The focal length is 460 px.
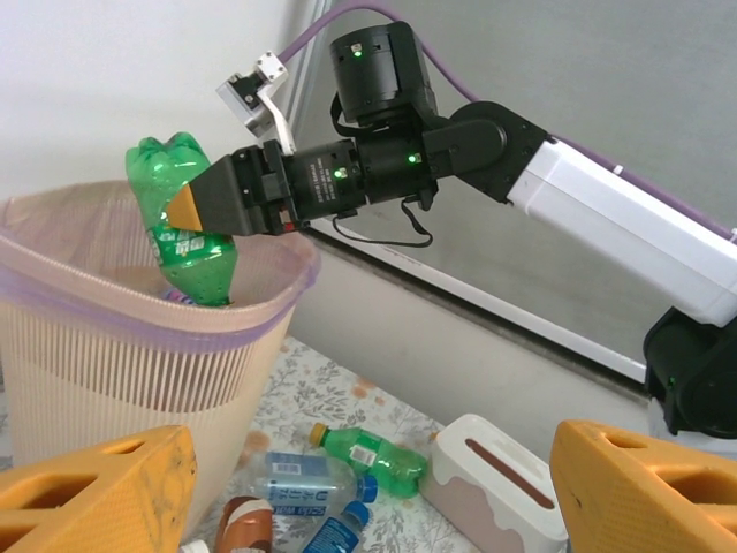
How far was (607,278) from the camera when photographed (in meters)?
0.72

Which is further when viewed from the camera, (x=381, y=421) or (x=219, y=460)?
(x=381, y=421)

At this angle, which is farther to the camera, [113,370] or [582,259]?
[582,259]

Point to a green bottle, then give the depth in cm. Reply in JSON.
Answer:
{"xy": [175, 161], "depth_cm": 35.0}

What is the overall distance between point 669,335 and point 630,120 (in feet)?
1.40

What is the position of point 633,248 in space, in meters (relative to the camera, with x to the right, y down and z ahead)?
(0.193, -0.020, 0.321)

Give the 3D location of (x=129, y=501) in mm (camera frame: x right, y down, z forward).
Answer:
(-37, 36, 71)

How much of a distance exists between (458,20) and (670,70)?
321 mm

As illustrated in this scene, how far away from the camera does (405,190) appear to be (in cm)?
36.0

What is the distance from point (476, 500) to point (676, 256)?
390 millimetres

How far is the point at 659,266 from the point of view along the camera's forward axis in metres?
0.32

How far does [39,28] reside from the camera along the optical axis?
0.47m

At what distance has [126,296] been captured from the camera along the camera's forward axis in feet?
1.00

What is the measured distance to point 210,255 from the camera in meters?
0.36

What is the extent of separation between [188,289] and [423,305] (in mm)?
588

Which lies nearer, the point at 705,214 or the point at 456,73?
the point at 705,214

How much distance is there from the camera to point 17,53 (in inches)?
18.35

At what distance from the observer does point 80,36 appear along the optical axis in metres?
0.51
